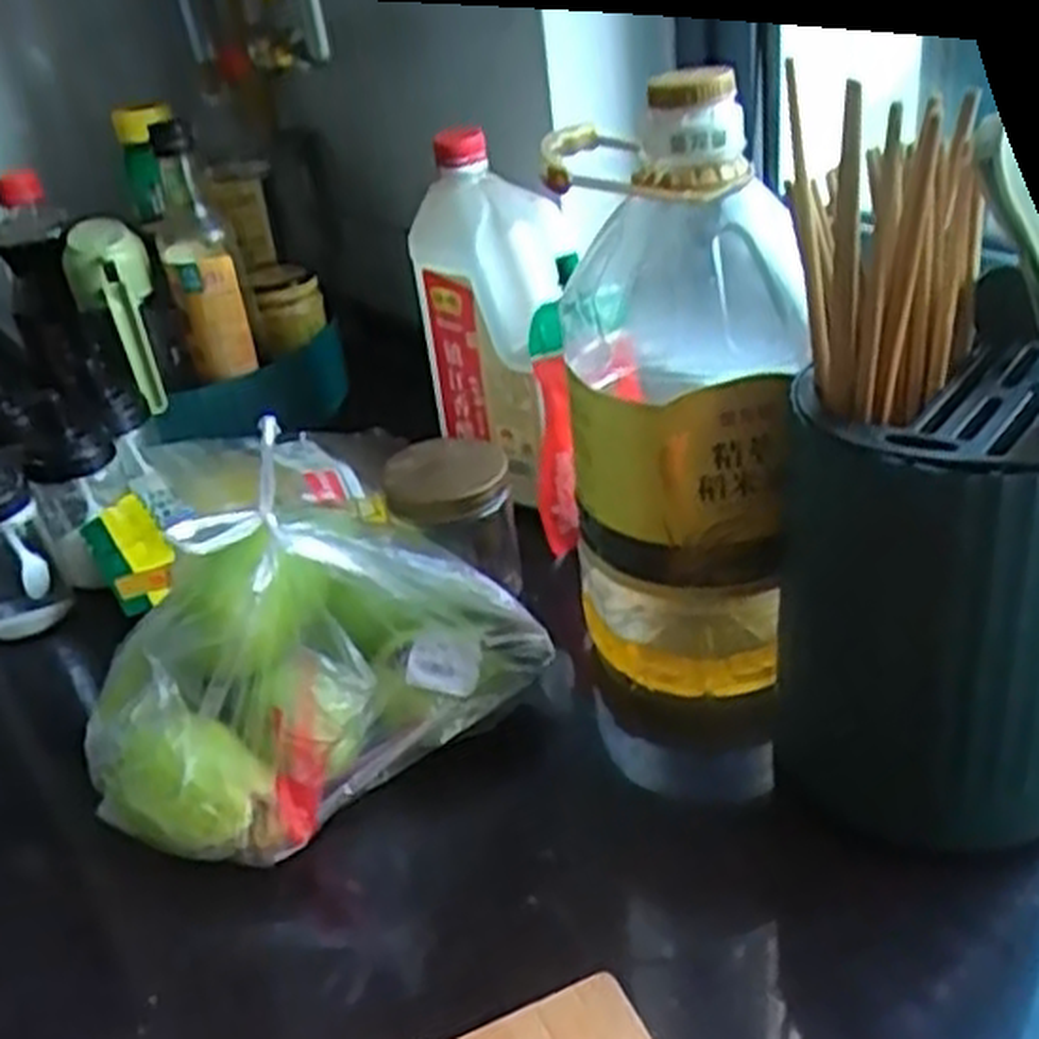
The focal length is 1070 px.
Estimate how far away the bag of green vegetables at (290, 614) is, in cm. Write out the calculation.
Endpoints: (408, 525), (164, 852)
Actual size ≈ 21.7 cm
Size in pixels = √((408 − 164)² + (852 − 525)²) = 408 px
Distance from the camera = focal length × actual size / size in pixels = 1070 × 21.7 / 408 = 56.9 cm
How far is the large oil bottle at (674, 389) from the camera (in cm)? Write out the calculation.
Endpoints: (660, 73), (725, 801)
Actual size ≈ 42.1 cm
Size in pixels = √((725 − 660)² + (801 − 73)²) = 731 px
Distance from the camera = focal length × actual size / size in pixels = 1070 × 42.1 / 731 = 61.6 cm
